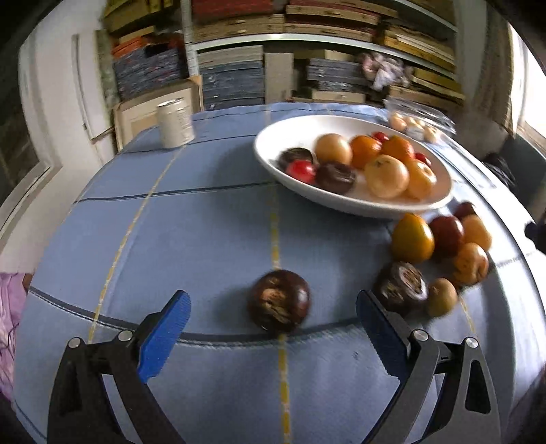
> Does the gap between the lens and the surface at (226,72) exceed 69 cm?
yes
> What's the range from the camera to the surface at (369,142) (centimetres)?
approx. 21.5 cm
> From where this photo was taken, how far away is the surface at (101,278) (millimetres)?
approx. 148 mm
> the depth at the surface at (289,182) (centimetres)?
approx. 17.4 cm
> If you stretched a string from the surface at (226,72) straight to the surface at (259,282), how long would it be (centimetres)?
approx. 134.0 cm
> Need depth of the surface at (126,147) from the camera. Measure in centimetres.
approx. 37.1 cm
